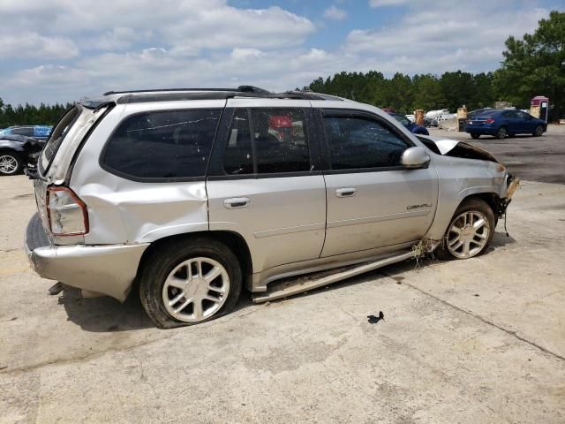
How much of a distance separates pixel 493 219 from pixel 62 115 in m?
4.44

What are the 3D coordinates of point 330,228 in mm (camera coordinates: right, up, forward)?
(407, -138, 4023)

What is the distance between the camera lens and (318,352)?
3271 mm

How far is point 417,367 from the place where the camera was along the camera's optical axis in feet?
10.0

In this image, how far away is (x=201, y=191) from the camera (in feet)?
11.4

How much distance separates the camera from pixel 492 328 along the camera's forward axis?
139 inches

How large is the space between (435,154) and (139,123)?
2.80m

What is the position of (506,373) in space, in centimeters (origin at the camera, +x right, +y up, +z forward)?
(139, -100, 296)

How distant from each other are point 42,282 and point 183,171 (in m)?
2.35

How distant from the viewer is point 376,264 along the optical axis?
439 centimetres

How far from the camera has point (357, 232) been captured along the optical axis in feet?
13.8

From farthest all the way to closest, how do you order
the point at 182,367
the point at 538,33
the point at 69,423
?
the point at 538,33 > the point at 182,367 > the point at 69,423

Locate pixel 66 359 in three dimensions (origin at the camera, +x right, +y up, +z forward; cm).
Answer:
(-148, -102, 327)

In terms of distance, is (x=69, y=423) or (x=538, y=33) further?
(x=538, y=33)

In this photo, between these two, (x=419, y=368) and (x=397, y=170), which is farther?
(x=397, y=170)

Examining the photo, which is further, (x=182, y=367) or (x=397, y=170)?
(x=397, y=170)

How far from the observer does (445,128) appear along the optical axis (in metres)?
39.2

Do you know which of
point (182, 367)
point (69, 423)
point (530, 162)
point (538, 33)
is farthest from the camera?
point (538, 33)

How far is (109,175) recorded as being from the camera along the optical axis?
10.8 ft

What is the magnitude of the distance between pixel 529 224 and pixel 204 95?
4995 mm

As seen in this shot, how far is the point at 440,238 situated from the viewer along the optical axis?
15.6 feet

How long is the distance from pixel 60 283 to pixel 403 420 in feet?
9.38

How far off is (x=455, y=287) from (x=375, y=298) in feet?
2.59
